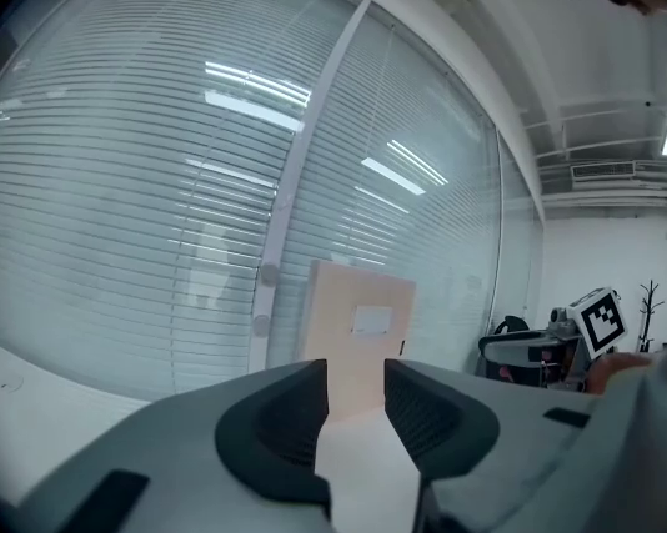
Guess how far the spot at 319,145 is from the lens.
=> 38.4 cm
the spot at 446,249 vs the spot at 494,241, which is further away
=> the spot at 494,241
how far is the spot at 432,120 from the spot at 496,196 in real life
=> 62.1 cm
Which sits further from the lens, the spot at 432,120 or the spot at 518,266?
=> the spot at 518,266
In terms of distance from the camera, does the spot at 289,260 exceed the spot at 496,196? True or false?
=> false
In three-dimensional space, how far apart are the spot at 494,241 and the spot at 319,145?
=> 97.6 cm
